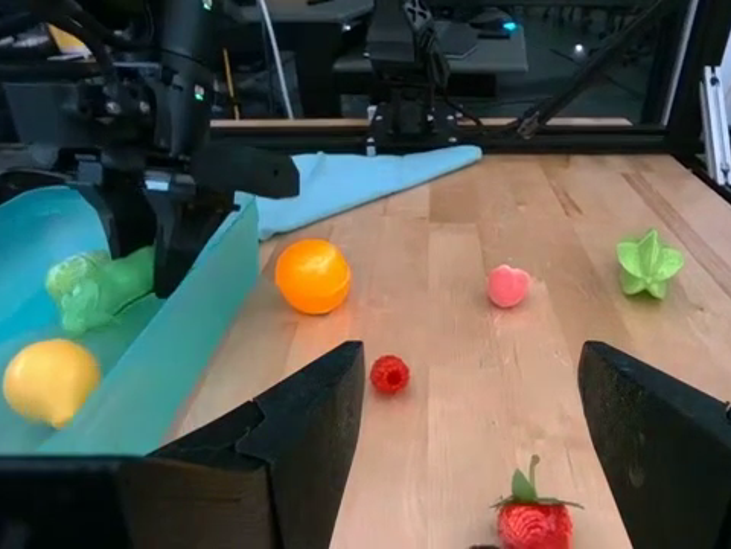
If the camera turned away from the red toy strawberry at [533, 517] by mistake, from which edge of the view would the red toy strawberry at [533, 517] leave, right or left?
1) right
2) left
1

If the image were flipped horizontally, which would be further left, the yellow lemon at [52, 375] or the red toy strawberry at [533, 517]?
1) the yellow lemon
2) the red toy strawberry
2

